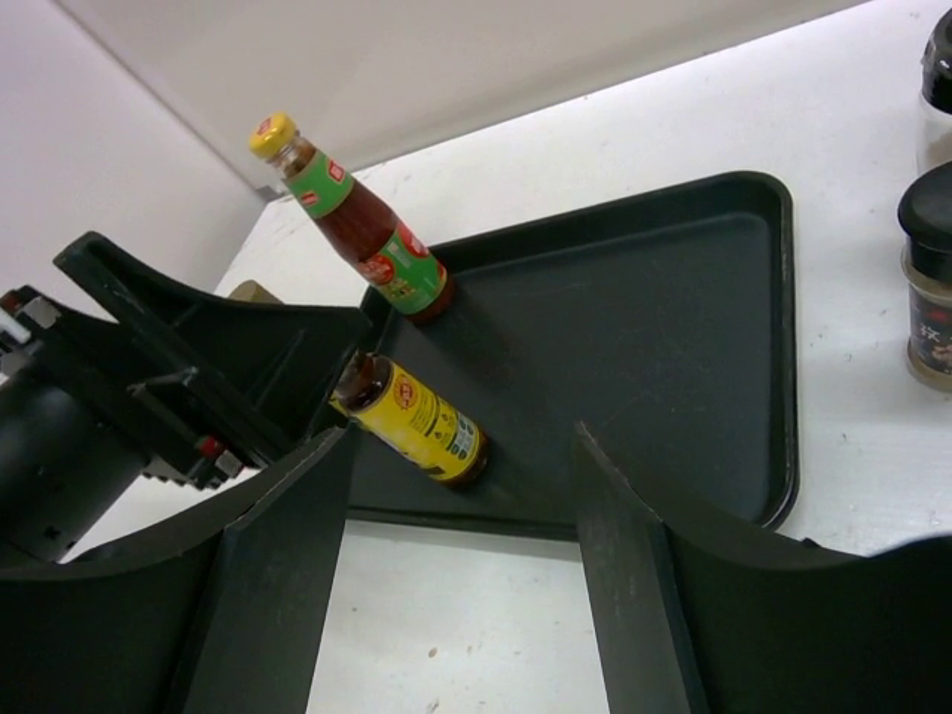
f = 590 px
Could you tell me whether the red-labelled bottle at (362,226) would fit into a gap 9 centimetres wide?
yes

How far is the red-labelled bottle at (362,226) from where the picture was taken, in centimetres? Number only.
41.7

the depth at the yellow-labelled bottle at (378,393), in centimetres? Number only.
31.3

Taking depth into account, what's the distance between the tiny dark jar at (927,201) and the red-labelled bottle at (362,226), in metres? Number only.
0.325

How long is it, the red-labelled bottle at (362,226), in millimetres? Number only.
188

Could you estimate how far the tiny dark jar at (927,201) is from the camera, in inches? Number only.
7.9

